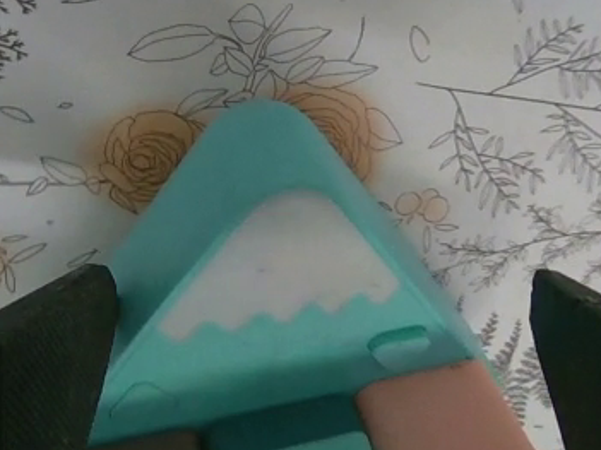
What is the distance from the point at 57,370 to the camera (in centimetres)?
11.9

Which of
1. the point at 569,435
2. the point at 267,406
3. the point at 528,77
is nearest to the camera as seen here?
the point at 569,435

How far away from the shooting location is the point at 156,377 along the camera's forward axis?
0.510 feet

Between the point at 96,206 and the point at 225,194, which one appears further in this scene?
the point at 96,206

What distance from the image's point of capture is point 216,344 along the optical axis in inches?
6.07

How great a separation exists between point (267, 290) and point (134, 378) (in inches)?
1.47

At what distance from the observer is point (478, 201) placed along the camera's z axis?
214 mm

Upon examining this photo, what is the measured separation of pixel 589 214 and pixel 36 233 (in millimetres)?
179

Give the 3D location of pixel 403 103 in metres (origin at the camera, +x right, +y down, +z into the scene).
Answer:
(0.029, -0.034, 0.188)

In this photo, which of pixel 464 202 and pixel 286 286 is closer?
pixel 286 286

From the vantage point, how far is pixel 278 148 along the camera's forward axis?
14.3cm

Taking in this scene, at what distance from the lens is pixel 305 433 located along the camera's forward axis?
166 mm

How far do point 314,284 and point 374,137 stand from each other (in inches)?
2.29

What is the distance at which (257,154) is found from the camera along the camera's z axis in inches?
5.58

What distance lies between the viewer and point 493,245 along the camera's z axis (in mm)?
226

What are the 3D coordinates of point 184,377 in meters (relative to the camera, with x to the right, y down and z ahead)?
(-0.027, 0.035, 0.157)

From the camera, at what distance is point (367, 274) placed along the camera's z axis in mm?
154

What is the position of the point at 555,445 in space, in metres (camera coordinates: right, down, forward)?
(0.113, 0.097, 0.296)

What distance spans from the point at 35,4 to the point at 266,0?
5.3 centimetres

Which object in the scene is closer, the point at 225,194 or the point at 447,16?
the point at 225,194

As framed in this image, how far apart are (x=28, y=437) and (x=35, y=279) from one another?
81mm

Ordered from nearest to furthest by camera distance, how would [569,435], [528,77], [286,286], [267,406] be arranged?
[569,435] < [286,286] < [267,406] < [528,77]

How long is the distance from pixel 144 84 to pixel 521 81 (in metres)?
0.109
